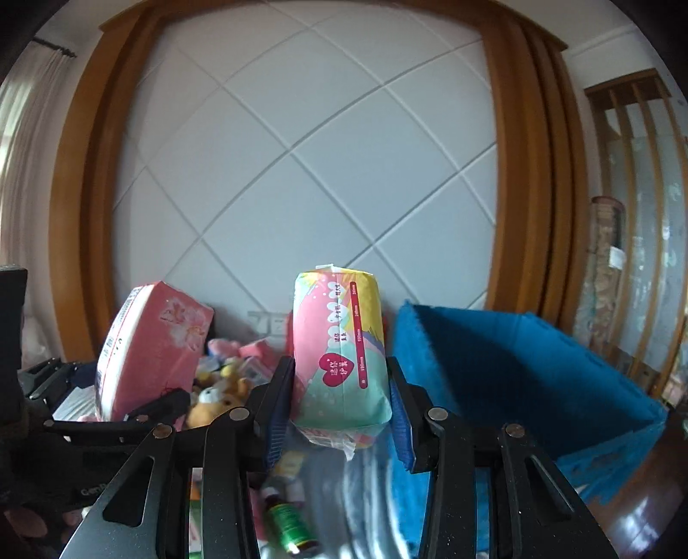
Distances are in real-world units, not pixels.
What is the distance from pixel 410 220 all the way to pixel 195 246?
739mm

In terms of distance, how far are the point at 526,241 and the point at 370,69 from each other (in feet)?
2.702

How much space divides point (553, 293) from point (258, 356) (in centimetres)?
105.1

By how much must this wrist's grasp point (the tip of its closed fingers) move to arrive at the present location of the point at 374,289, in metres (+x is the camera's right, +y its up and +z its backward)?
(0.017, 0.039, -0.004)

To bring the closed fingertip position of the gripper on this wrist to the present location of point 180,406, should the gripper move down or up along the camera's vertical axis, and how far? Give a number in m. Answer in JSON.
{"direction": "down", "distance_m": 0.037}

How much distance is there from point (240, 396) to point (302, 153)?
2.379 ft

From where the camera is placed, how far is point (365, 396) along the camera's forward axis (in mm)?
99

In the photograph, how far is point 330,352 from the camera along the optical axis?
10.9cm

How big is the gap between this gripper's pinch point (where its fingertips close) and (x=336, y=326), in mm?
26

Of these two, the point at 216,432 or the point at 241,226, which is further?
the point at 241,226

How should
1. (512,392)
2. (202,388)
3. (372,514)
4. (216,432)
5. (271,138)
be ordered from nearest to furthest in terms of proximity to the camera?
(216,432)
(372,514)
(202,388)
(512,392)
(271,138)

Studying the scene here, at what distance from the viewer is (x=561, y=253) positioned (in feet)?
2.368

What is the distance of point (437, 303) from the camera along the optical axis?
2.961 ft

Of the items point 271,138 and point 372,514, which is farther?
point 271,138

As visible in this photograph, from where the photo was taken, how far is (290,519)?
0.975 feet

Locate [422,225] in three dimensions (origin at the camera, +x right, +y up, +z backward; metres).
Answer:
(0.278, 0.226, -0.838)

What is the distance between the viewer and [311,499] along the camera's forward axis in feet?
1.236

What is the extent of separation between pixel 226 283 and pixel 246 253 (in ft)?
0.414

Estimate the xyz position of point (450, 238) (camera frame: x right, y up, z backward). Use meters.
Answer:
(0.388, 0.193, -0.850)

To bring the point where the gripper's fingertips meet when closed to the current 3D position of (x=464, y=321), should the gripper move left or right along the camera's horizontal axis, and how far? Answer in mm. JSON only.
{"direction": "right", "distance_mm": 340}

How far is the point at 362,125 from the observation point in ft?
2.467

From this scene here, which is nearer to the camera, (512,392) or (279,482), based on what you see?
(279,482)

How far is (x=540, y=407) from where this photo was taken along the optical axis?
0.453 metres

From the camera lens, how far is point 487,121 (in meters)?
0.745

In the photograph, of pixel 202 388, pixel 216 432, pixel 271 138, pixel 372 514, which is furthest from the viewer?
pixel 271 138

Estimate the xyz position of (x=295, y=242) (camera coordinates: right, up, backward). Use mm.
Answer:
(-140, 165, -834)

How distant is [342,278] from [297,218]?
73.5cm
